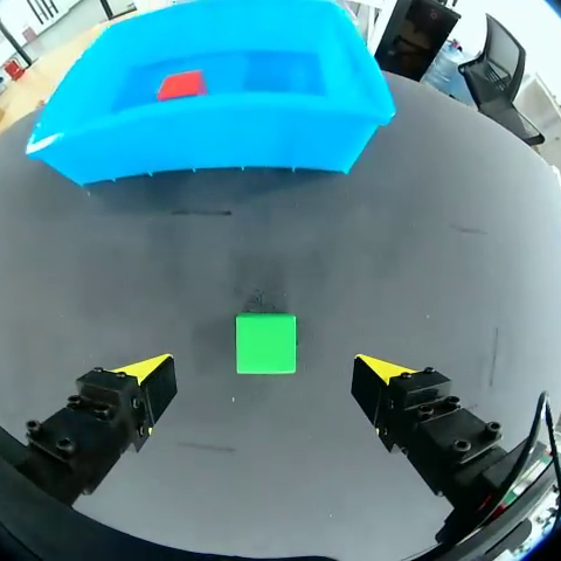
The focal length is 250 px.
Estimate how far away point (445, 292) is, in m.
0.15
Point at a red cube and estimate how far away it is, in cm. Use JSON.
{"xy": [181, 84], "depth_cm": 13.0}
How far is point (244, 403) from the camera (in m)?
0.14
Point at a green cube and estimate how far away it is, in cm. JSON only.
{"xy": [267, 345], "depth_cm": 11.6}
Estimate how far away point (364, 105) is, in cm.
8.8
